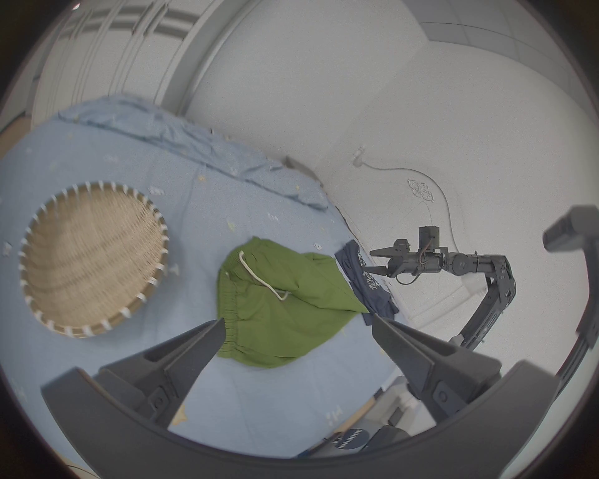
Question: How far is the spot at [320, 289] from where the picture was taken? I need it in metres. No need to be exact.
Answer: 0.44 m.

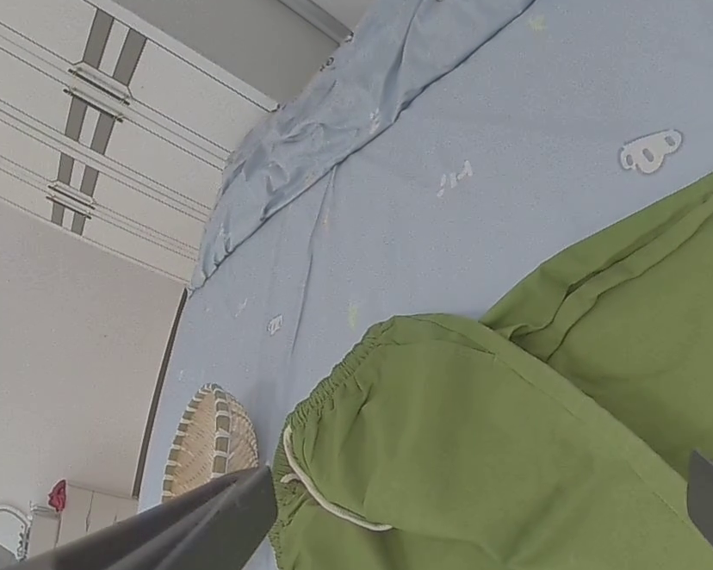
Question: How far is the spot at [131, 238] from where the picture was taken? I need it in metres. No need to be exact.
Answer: 2.26 m.

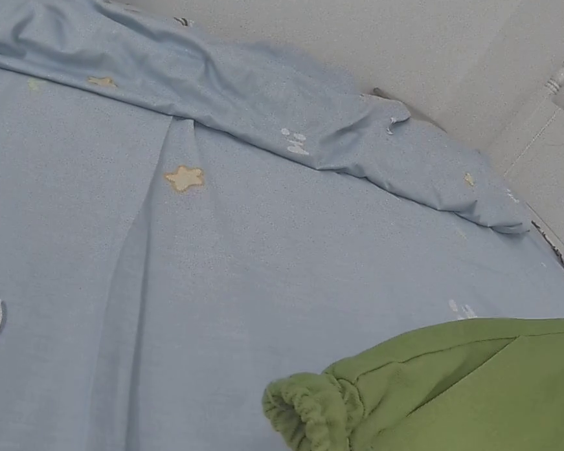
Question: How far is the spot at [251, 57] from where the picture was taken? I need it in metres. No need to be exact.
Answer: 0.49 m.

